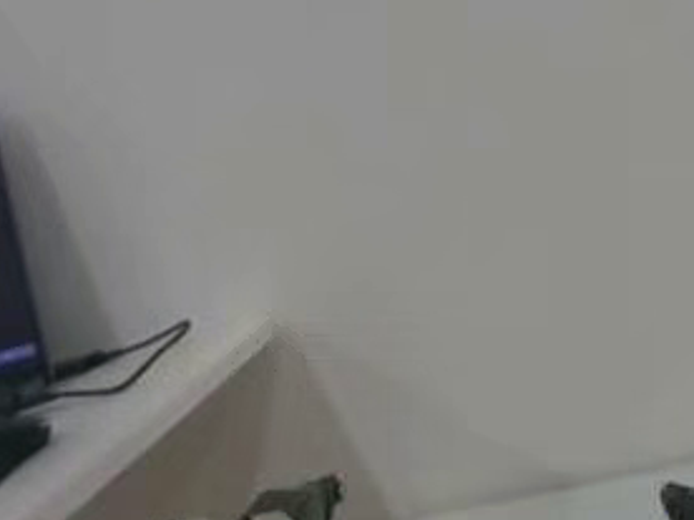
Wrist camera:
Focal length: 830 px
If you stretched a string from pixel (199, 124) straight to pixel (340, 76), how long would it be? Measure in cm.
I get 12.5 centimeters.
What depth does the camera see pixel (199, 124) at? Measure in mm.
693 millimeters from the camera.
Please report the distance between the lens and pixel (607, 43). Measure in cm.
Estimated at 58.1 centimeters.
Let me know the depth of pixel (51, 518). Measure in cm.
Pixel (51, 518) sits about 44.0 centimeters away.
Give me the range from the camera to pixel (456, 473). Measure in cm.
About 69.0 centimeters.
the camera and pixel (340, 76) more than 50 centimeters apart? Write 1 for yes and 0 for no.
1
